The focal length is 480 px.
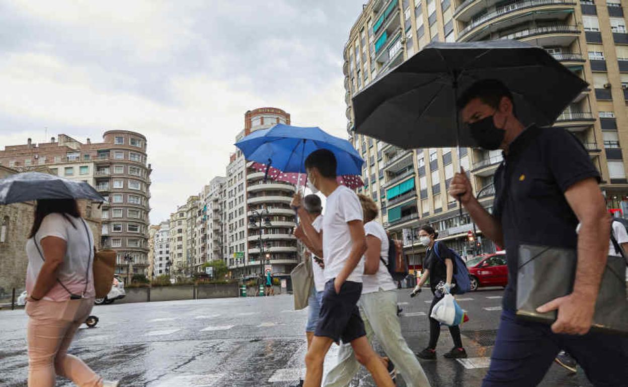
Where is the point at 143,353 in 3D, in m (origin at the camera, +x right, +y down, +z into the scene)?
(-2.49, 2.34, 6.96)

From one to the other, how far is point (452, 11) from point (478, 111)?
141 ft

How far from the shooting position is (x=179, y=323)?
11789 millimetres

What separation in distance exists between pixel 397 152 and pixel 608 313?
52.0 metres

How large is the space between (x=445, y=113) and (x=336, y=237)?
1.24 m

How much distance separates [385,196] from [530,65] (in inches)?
2084

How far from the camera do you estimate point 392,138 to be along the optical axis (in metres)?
3.67

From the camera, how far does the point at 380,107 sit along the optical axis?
11.3 ft

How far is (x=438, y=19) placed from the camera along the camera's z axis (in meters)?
43.1

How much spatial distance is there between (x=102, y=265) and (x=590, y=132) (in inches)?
1507

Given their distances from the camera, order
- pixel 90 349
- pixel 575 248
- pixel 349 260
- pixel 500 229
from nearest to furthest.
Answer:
pixel 575 248, pixel 500 229, pixel 349 260, pixel 90 349

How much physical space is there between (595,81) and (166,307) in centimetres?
3405

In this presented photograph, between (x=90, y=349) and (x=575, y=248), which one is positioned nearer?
(x=575, y=248)

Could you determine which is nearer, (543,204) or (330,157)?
(543,204)

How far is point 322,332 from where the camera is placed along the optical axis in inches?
117

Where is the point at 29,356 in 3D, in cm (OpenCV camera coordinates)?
(-190, 109, 319)

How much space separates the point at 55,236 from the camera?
126 inches

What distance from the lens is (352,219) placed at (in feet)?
10.0

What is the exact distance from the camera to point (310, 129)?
4859 mm

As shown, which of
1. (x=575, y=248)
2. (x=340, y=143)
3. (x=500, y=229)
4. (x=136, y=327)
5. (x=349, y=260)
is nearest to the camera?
(x=575, y=248)

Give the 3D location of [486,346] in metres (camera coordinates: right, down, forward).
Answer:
(2.29, 2.03, 6.34)

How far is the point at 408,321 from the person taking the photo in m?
9.62

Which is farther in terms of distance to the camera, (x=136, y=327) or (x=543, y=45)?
(x=543, y=45)
